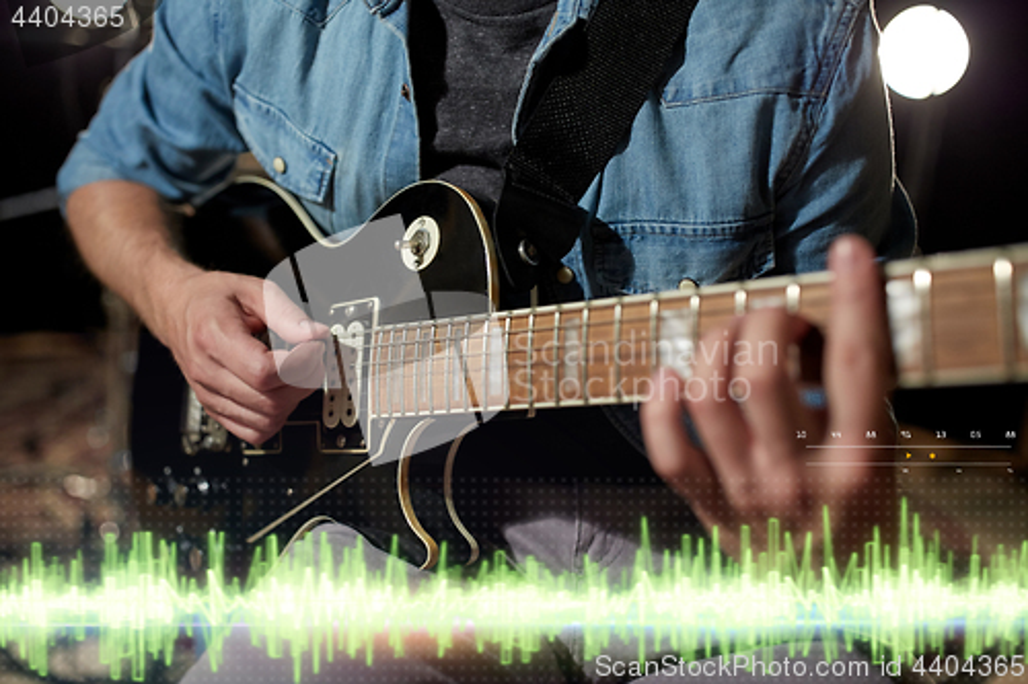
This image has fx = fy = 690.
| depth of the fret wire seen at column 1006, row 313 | 0.263 m |
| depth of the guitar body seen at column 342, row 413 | 0.435 m |
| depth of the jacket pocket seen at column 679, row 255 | 0.421 m |
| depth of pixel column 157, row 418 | 0.566 m |
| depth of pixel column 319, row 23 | 0.505 m |
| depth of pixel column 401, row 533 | 0.424 m |
